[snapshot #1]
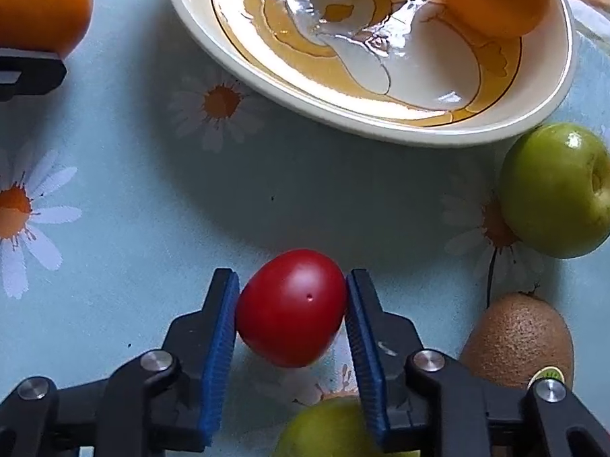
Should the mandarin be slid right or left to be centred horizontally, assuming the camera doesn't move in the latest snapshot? Right
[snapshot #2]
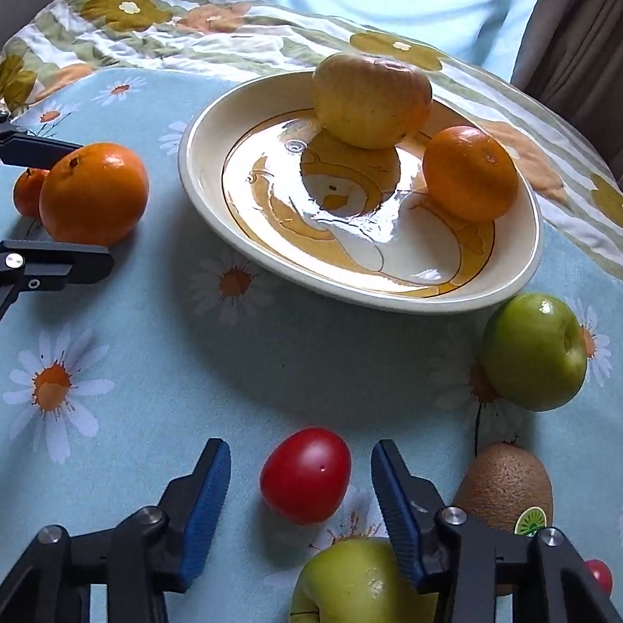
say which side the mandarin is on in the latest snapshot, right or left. Right
